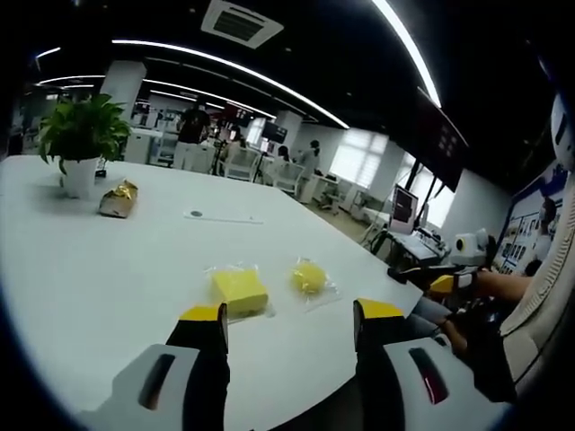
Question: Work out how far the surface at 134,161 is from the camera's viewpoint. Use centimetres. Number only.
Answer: 215.6

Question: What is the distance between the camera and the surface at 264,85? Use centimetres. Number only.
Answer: 463.9

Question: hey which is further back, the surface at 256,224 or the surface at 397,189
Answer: surface at 397,189

